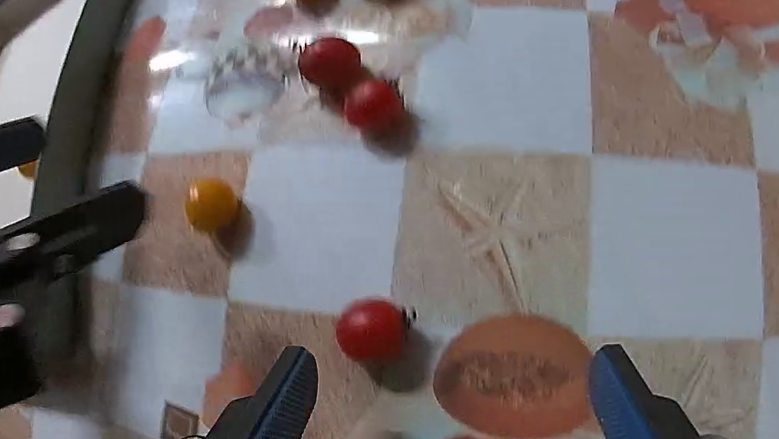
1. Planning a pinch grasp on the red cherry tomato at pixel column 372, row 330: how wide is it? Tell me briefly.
2.2 cm
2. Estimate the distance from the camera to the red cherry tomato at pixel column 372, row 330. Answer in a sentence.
The depth is 13.8 cm.
